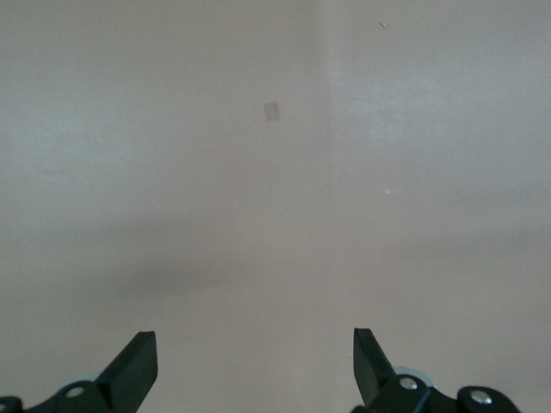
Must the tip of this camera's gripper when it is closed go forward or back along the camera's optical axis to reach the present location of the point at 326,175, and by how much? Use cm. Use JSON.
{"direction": "forward", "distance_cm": 41.9}

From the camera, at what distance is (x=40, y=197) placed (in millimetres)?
581

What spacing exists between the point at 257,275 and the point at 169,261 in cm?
16.2

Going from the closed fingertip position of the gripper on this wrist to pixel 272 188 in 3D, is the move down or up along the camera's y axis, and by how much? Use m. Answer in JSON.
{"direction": "up", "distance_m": 0.101}

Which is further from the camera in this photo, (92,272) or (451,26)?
(92,272)

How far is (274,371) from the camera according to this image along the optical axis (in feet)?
2.089

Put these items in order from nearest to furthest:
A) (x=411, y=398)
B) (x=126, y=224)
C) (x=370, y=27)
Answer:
(x=411, y=398) → (x=370, y=27) → (x=126, y=224)

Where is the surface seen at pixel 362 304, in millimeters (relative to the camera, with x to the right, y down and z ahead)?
(157, 175, 619)

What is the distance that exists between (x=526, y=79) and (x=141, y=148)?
66.8 cm

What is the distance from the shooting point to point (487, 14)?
547mm

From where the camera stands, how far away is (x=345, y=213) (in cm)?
59.4

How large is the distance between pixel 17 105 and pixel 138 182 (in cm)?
23.4

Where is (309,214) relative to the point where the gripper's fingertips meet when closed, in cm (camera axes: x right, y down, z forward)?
(6.6, -5.4, 42.9)

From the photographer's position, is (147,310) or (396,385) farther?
(147,310)

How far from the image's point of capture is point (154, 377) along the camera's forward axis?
152 millimetres

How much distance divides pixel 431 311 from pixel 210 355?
426 millimetres

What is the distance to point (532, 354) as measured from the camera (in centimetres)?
64.0

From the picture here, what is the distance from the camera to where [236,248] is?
60.0cm

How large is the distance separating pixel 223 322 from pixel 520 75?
2.225ft

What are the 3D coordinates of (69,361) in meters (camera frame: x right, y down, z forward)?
(-0.397, 0.288, 0.627)

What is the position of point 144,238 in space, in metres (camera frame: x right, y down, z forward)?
(-0.240, 0.051, 0.595)

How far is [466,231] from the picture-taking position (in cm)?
60.2

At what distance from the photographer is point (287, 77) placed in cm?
55.7

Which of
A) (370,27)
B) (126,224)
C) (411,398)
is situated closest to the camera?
(411,398)

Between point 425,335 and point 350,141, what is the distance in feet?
1.293

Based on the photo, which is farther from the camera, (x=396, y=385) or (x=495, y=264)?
(x=495, y=264)

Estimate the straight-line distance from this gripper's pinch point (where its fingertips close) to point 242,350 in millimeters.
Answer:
511
